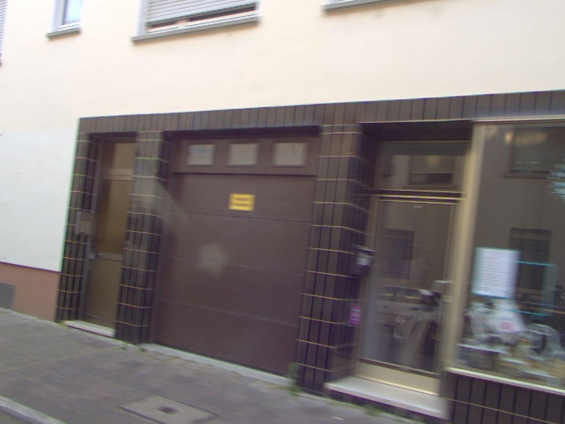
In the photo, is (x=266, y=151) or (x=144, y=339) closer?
(x=266, y=151)

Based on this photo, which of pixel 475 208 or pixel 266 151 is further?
pixel 266 151

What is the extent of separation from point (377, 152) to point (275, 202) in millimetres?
1348

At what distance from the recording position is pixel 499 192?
8.98 meters

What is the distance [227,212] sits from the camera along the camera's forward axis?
266 inches

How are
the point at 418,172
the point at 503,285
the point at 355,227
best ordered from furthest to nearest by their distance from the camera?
the point at 418,172
the point at 355,227
the point at 503,285

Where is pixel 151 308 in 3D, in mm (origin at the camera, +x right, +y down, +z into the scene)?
(-1859, 1301, 7096)

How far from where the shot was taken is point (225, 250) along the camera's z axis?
22.0 ft

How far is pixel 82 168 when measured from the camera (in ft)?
25.8

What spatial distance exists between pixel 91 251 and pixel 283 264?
353cm

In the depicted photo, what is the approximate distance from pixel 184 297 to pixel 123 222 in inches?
95.9

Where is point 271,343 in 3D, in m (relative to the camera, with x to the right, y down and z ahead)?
(-0.15, 1.55, 6.16)

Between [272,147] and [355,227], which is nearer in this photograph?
[355,227]

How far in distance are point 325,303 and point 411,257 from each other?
2.65m

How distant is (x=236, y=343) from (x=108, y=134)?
358 cm

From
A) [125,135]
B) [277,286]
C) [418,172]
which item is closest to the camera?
[277,286]

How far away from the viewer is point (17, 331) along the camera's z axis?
7.21 meters

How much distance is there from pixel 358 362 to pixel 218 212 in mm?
2612

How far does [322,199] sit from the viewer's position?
227 inches

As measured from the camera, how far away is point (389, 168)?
697 cm

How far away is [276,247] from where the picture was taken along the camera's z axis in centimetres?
630

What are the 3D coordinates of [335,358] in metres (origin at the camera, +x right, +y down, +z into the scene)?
(0.58, 1.57, 5.57)

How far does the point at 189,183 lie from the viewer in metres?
7.16
